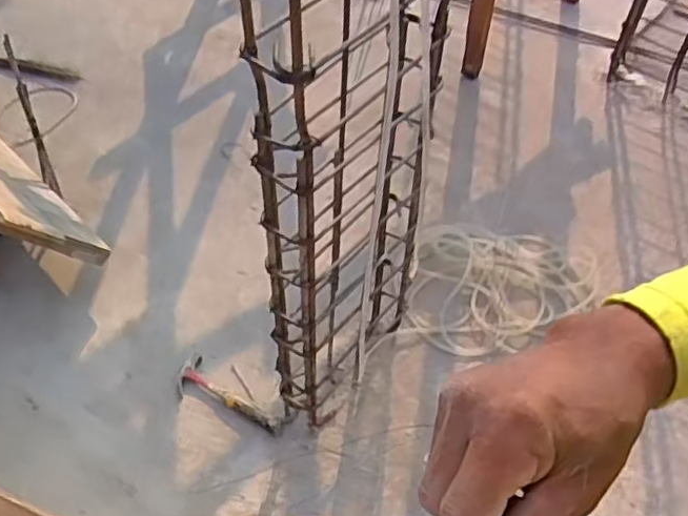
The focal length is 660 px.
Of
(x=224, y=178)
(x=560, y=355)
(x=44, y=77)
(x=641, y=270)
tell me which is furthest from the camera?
(x=44, y=77)

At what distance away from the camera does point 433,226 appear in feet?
5.527

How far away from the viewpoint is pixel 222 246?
1740mm

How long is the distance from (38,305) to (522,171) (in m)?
1.359

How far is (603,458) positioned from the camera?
0.266 metres

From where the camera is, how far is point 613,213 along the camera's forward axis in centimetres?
177.9

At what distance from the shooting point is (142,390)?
146.7 centimetres

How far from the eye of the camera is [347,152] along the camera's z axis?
107.2 centimetres

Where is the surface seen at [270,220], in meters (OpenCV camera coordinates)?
(-0.100, -0.051, 0.910)

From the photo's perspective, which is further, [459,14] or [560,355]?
[459,14]

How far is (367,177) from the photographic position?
3.648ft

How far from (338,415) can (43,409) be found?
2.145ft

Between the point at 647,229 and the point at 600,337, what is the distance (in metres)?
1.555

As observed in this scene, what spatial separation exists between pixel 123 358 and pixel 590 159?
4.556ft

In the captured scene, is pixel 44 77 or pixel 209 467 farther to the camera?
pixel 44 77

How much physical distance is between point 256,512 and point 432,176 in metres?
1.069

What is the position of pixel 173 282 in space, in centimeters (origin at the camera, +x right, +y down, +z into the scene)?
(-43.6, 6.3, 167.3)

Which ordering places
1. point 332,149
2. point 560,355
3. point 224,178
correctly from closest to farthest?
point 560,355 < point 332,149 < point 224,178

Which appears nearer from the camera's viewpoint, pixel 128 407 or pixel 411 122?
pixel 411 122

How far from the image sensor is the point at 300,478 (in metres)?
1.334

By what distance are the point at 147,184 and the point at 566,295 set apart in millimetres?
1184

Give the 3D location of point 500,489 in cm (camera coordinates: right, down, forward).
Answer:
(6.0, 8.9, 25.2)

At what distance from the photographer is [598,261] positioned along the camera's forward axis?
1.636 m
